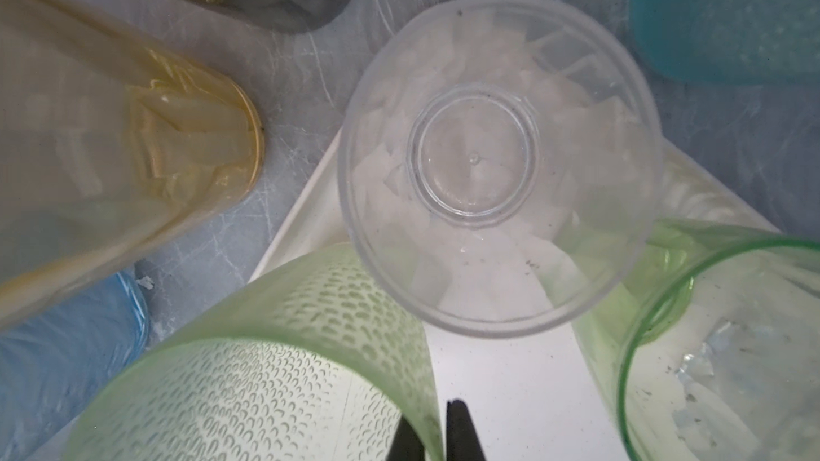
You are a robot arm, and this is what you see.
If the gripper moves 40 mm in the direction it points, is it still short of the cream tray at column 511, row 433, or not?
yes

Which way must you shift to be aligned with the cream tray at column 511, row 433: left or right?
I'm going with right.

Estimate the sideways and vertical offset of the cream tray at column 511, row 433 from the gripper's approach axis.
Move the gripper 36 mm to the right and 89 mm down.

